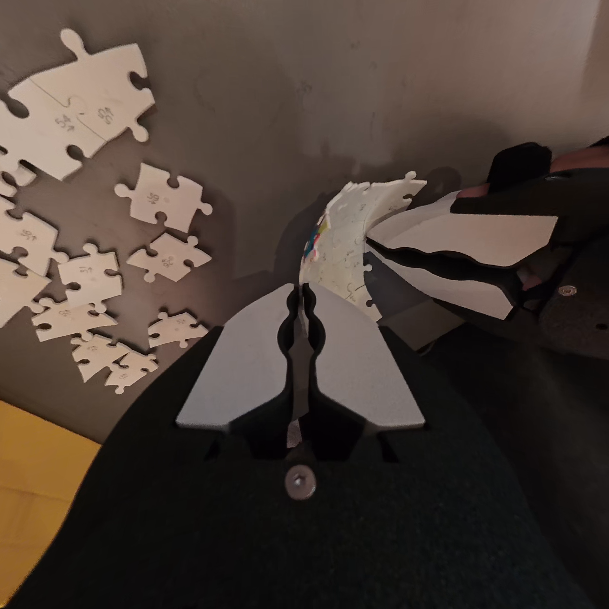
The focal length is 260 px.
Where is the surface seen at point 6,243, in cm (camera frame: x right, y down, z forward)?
(-14.0, -2.8, 12.0)

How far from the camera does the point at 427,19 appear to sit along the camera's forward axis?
11.7 centimetres

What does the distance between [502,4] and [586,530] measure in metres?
0.329

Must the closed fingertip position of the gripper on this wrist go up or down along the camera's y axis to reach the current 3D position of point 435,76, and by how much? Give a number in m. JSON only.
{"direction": "up", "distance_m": 0.108}

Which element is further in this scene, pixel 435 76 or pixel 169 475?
pixel 435 76

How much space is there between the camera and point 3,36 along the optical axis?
8.6 cm

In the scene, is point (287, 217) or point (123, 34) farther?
point (287, 217)

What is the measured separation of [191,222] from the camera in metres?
0.141

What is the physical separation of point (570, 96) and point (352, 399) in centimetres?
23.8

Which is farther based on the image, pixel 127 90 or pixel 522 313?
pixel 522 313

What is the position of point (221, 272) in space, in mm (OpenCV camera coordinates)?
(-53, -20, 165)

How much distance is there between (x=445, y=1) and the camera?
115mm

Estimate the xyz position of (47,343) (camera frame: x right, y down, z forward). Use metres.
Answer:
(-0.159, 0.024, 0.158)

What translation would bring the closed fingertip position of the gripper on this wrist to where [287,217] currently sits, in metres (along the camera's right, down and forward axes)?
(-0.009, -0.043, 0.012)

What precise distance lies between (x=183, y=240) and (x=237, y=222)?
0.032 metres

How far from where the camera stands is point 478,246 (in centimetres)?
13.0

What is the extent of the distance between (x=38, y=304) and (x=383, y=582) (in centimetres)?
19.3

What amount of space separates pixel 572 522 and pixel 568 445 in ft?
0.182

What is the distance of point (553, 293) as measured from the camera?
0.120 m

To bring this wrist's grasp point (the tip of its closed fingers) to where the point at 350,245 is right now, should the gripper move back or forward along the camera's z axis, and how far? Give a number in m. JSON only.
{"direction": "forward", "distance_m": 0.028}

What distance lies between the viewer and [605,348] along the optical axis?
0.120 meters

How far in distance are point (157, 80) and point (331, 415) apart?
14.2 cm

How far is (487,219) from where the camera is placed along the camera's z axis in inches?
4.73

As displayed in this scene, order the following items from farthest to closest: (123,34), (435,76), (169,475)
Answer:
(435,76) > (123,34) > (169,475)

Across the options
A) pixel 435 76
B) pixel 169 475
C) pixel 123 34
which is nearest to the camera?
pixel 169 475

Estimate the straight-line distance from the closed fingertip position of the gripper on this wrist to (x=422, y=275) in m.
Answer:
0.076

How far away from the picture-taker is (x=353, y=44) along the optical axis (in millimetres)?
115
